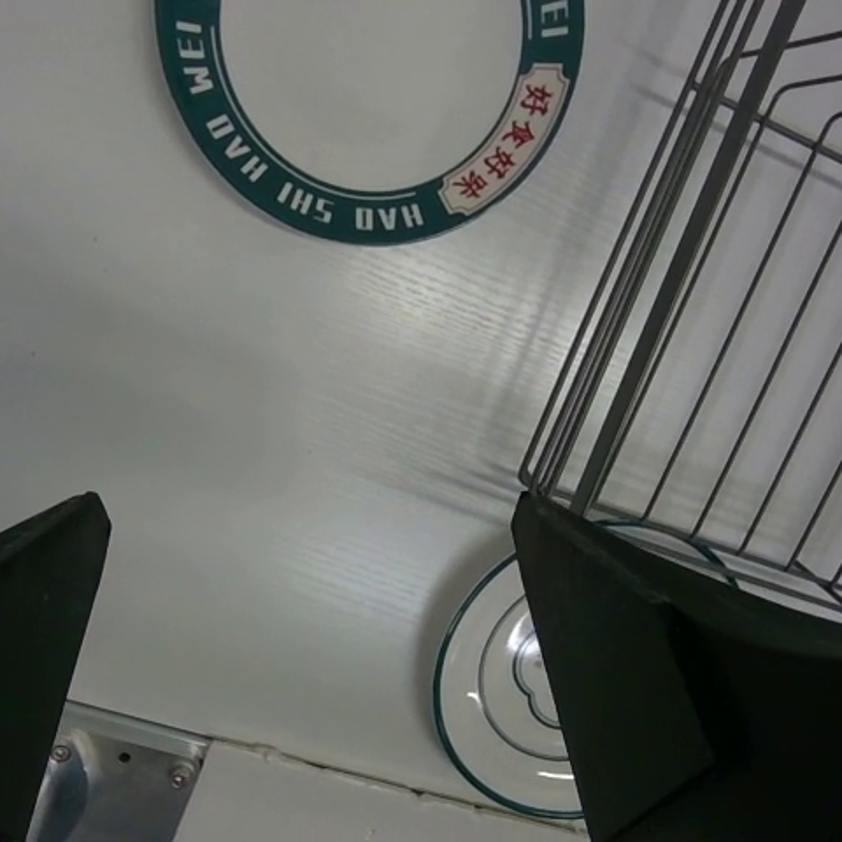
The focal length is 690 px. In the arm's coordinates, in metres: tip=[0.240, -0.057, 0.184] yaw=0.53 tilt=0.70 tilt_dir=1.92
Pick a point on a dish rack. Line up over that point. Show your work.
Dish rack: pixel (714, 420)
Going straight down, the gripper lands at: (264, 391)
Gap right in the picture ≈ 0.233 m
Gap up in the picture ≈ -0.020 m
Picture right, in the arm's axes = (cos(yaw), sin(yaw)) = (cos(0.53), sin(0.53)) = (0.863, 0.506)
Picture up, in the arm's axes = (-sin(yaw), cos(yaw)) = (-0.506, 0.863)
Move = gap right × picture right + gap up × picture up = 0.233 × (0.863, 0.506) + (-0.020) × (-0.506, 0.863) = (0.211, 0.101) m
Target = tip + move = (0.240, -0.057) + (0.211, 0.101) = (0.451, 0.044) m
Length of the move = √(0.211² + 0.101²) = 0.234 m
Lined up already (within 0.02 m)? 0.234 ≥ 0.02, so no
